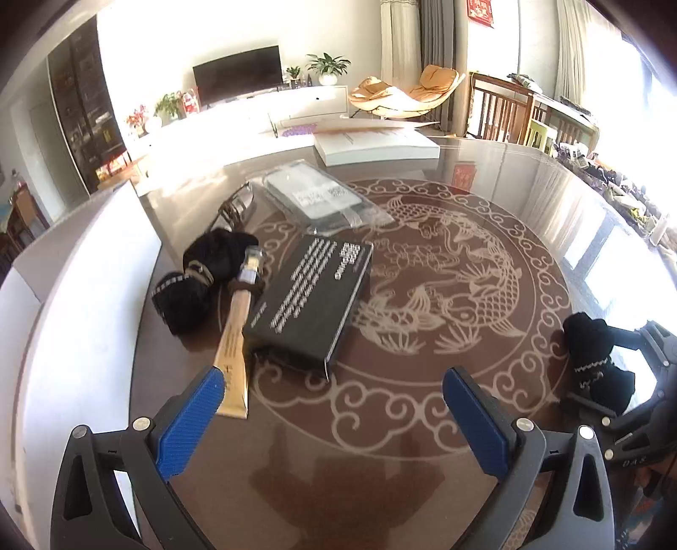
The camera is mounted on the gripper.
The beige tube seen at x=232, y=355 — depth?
Approximately 6.7 inches
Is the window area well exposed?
No, the window area on the right is overexposed and washed out.
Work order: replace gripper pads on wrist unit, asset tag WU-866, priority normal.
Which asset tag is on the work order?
The asset tag on the work order is WU-866.
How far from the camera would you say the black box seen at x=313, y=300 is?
Approximately 6.6 inches
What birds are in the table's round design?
The round design shows fish, not birds.
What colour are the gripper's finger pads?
Blue
